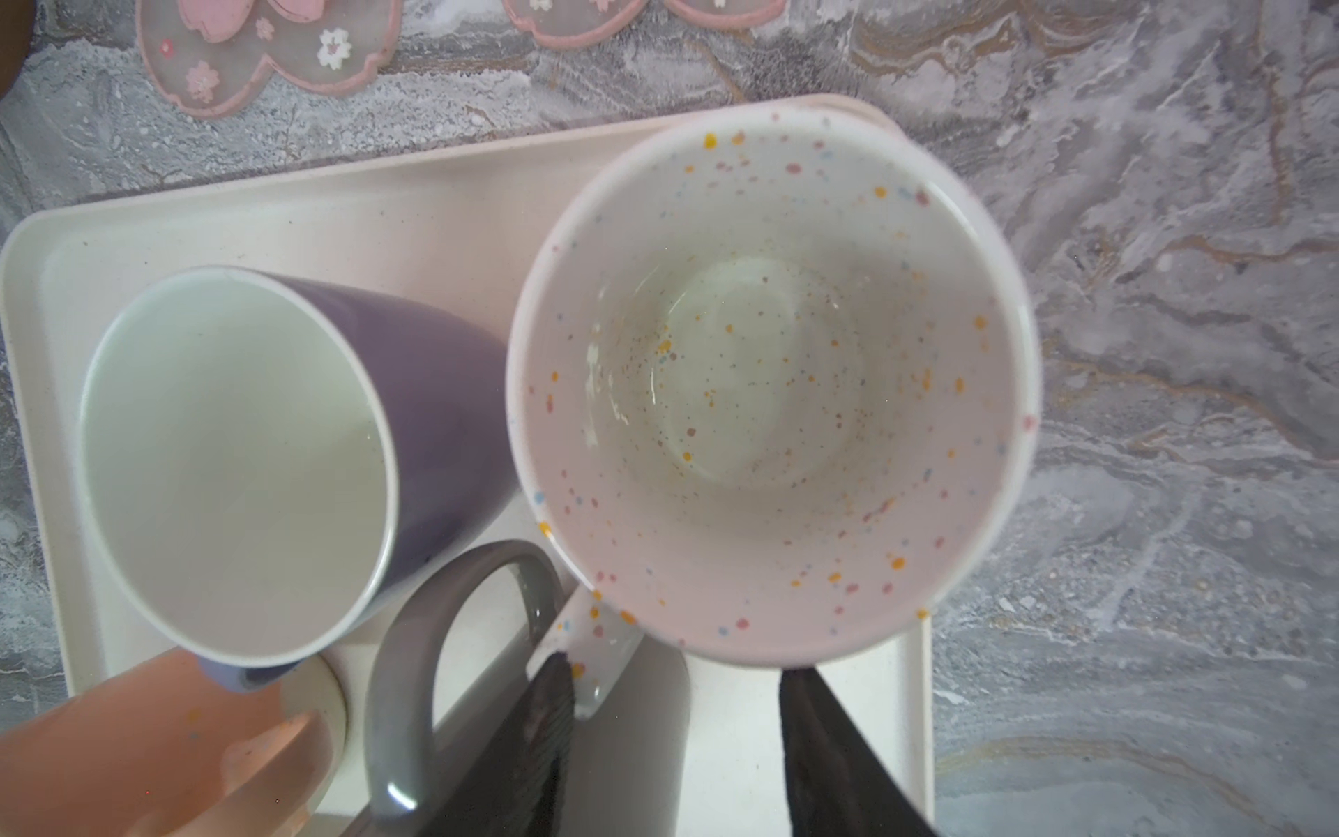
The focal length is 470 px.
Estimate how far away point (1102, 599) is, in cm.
16.4
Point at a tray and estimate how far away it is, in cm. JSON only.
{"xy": [429, 224], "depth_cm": 18.5}
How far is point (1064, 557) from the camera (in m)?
0.16
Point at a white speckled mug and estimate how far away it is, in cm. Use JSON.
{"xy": [774, 367], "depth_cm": 15.3}
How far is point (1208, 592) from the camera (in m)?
0.16
